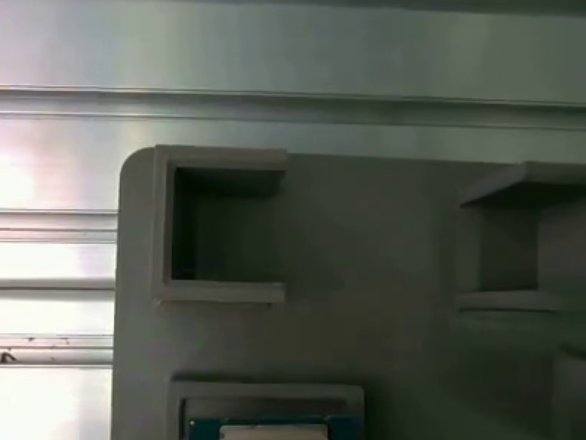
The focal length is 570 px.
What depth does the camera see the spot at column 585, row 260 at in cm? Write numbers in words.
=> Seventeen centimetres
Any idea how far the spot at column 585, row 260 is from the spot at column 188, row 110 in cm? Write numbers in words.
=> Thirteen centimetres
distance camera the spot at column 306, row 3
In cm, please. Write numbers in words.
=> Twenty centimetres
How far back from the lens is the spot at column 573, row 421 in cm? Write numbers in words.
=> Eighteen centimetres
At what distance from the camera does the spot at column 188, row 110 appear in cm? Write numbers in words.
=> Nineteen centimetres
How far is the spot at column 67, row 248 from me, looking through this camera in cm? Write numbers in words.
=> Eighteen centimetres
Can you tell how far the spot at column 417, row 19 is from the camera in cm? Write numbers in words.
=> Twenty centimetres
What's the z-distance of the spot at column 409, row 198 from the camera in cm? Write numbers in words.
=> Nineteen centimetres
